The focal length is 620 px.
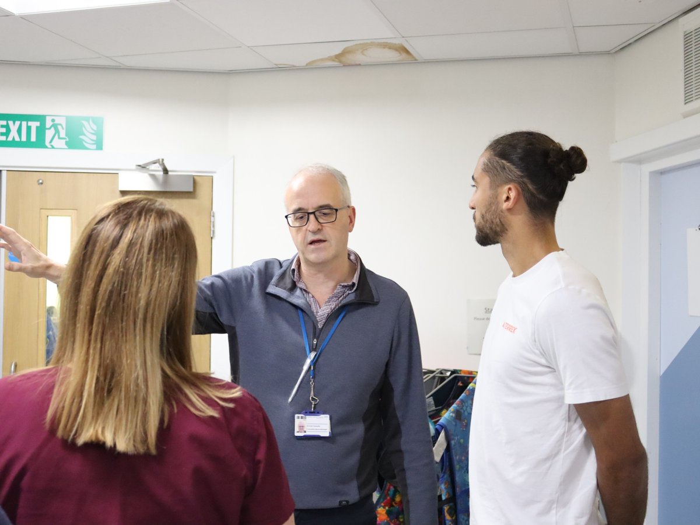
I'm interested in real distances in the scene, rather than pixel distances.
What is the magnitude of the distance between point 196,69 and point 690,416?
9.53 feet

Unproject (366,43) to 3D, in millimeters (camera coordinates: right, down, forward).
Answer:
(78, -1023, 2895)

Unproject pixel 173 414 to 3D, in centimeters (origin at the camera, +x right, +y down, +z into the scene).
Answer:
(-25, 22, 88)

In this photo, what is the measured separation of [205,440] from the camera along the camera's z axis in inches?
34.3

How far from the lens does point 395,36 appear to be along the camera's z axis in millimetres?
2795

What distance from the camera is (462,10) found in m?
2.49

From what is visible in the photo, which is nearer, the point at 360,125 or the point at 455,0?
the point at 455,0

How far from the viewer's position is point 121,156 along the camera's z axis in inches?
129

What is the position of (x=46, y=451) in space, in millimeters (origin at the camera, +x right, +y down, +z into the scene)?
(-396, 246, 808)

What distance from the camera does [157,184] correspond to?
129 inches

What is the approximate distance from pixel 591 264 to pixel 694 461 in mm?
964

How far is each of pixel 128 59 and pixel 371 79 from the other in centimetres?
124

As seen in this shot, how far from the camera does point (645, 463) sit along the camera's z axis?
4.27 ft

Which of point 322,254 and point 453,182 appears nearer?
point 322,254

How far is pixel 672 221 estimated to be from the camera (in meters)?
2.81

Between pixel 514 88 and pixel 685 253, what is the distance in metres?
1.12

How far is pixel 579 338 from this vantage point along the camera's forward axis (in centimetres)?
126

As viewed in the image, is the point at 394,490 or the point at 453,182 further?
the point at 453,182

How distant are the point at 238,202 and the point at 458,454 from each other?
6.06 ft

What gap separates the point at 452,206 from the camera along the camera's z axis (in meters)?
3.19

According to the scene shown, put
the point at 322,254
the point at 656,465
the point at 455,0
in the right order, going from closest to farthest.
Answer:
the point at 322,254 → the point at 455,0 → the point at 656,465

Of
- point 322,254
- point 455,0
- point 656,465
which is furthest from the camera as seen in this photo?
point 656,465

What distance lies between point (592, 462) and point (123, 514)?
0.97 meters
